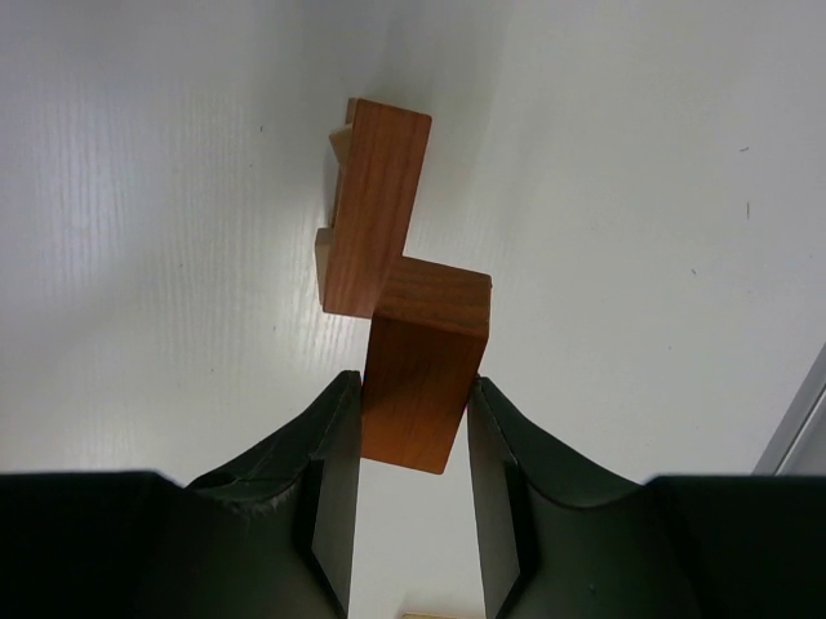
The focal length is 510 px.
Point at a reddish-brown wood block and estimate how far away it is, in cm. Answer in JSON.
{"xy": [431, 316], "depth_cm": 12.9}
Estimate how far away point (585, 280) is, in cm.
33.2
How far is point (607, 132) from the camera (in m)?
0.293
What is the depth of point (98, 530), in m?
0.032
